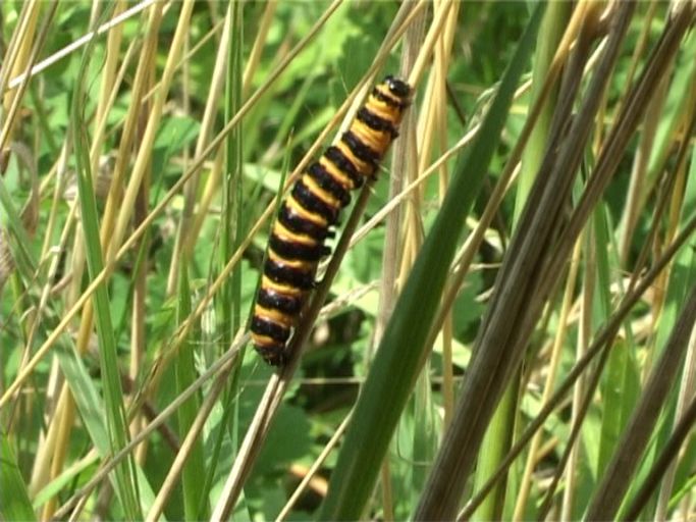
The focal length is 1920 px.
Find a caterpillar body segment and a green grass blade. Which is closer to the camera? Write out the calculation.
Caterpillar body segment: at (320, 215), depth ≈ 16.6 cm
Green grass blade: at (418, 310), depth ≈ 14.3 cm
Depths: 14.3 < 16.6
Answer: green grass blade
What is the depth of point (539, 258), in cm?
14.1
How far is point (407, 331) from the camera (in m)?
0.14
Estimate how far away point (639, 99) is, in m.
0.14
